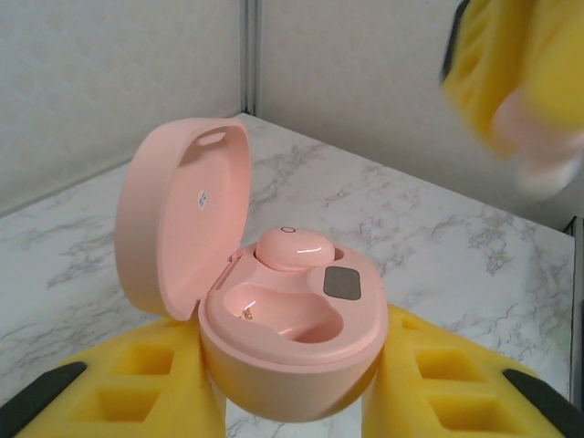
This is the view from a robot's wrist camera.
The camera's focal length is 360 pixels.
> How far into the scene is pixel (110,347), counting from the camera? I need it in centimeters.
Roughly 6.7 centimeters.
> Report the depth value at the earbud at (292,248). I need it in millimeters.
It's roughly 93 millimeters from the lens.
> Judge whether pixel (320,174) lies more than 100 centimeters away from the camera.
No.
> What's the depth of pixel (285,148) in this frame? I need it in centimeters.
74.3 centimeters or so.
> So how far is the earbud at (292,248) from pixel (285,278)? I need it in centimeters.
Close to 0.9 centimeters.
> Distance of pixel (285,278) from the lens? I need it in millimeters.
Estimated at 87 millimeters.
